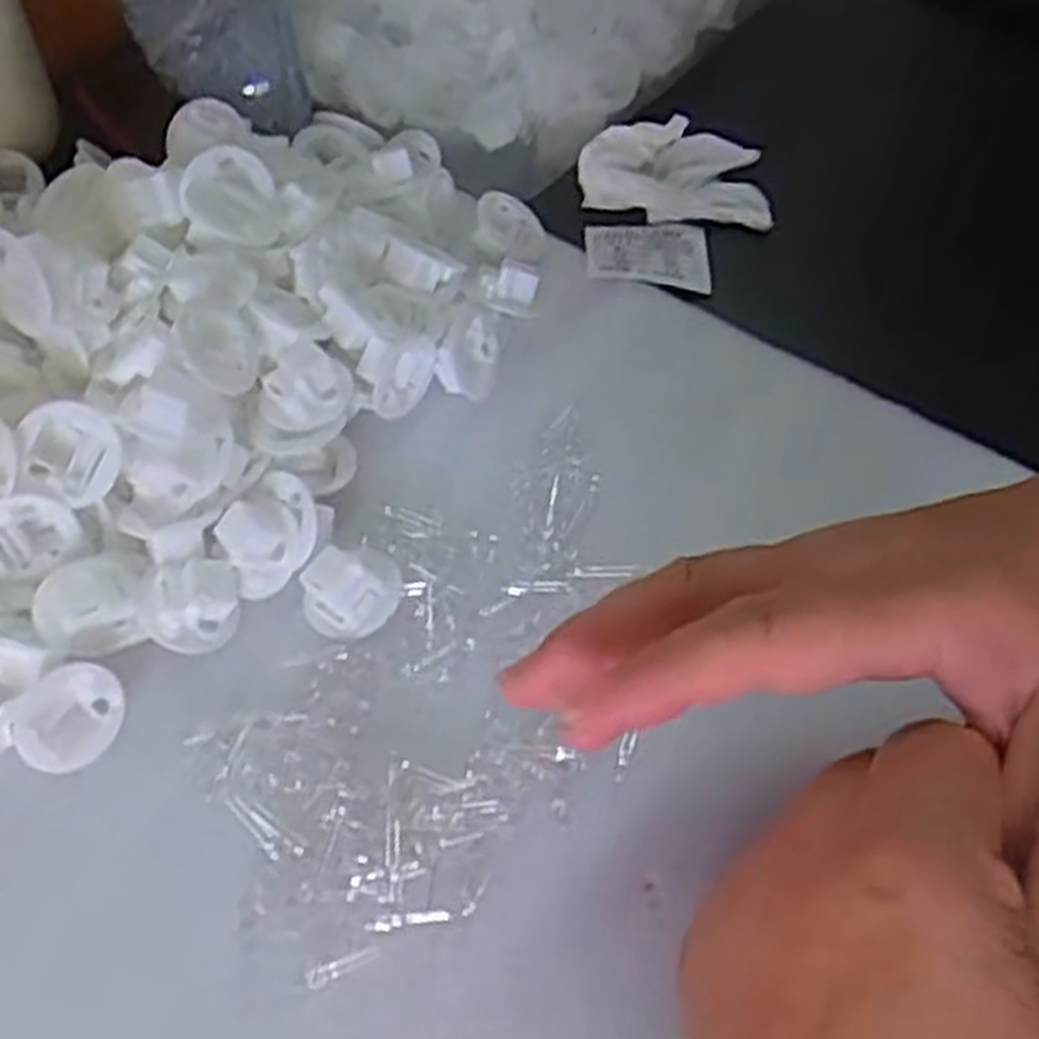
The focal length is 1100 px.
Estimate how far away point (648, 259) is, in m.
0.470
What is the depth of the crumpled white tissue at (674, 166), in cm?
49.0
